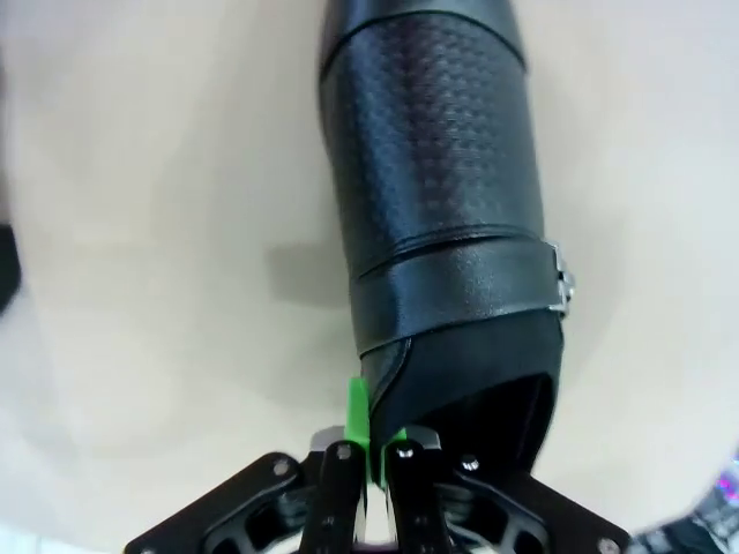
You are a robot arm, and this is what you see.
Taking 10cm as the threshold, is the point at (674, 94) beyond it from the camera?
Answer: yes
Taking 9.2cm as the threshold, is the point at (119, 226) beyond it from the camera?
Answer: yes
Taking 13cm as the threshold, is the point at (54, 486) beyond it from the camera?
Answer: yes
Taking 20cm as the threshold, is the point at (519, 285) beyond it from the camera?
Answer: no
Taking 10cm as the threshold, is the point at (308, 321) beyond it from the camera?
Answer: yes
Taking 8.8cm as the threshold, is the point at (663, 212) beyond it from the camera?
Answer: yes
